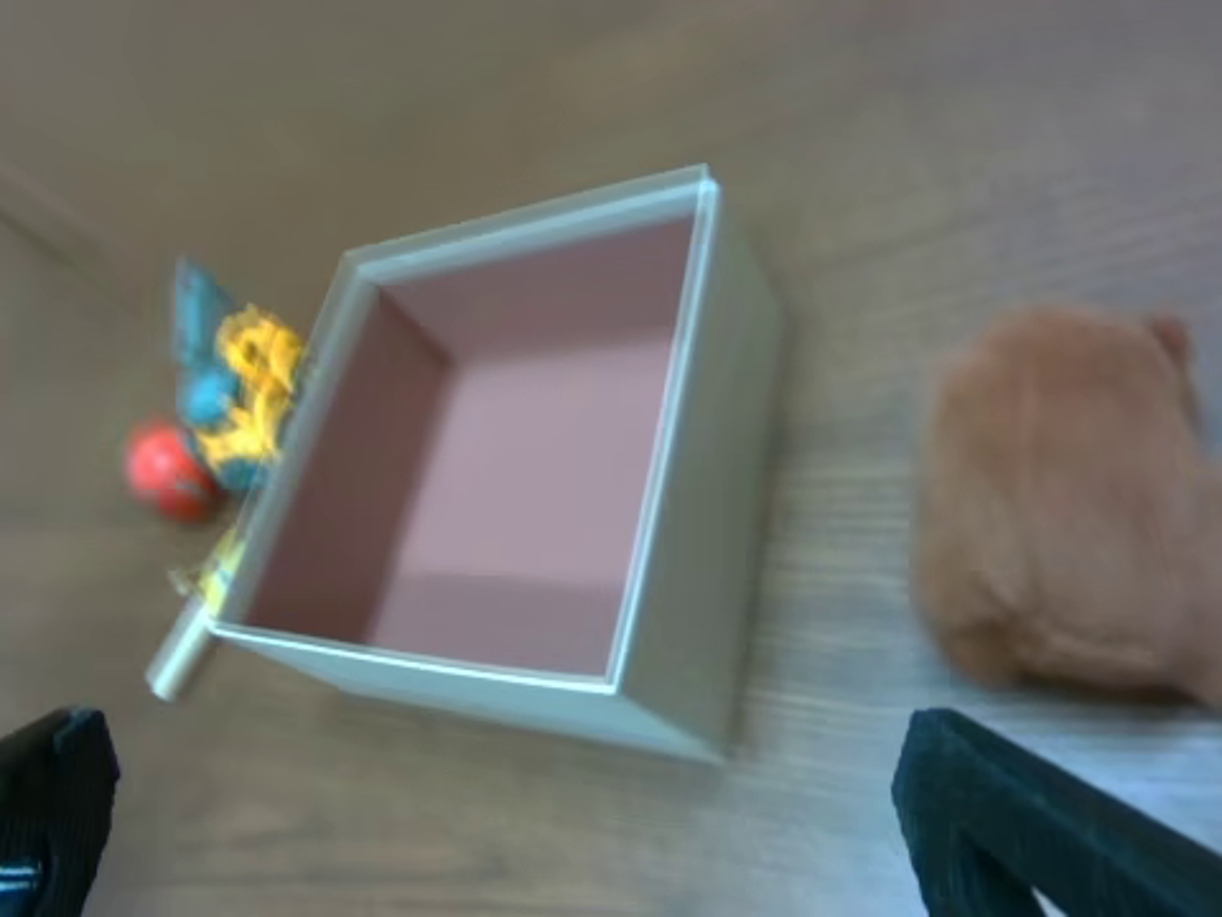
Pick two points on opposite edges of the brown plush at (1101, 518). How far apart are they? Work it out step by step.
Real size ≈ 9.6 cm
Edge pixels: (1087, 685), (1119, 320)
Apparent size = √((1119 - 1087)² + (685 - 320)²) = 366 px
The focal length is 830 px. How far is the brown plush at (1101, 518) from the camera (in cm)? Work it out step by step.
Distance from the camera = focal length · real size / apparent size = 830 · 9.6 / 366 = 21.8 cm
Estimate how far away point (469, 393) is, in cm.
46.3
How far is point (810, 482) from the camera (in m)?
0.329
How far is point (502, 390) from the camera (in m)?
0.449
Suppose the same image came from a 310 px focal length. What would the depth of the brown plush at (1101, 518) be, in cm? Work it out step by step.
Distance from the camera = focal length · real size / apparent size = 310 · 9.6 / 366 = 8.1 cm
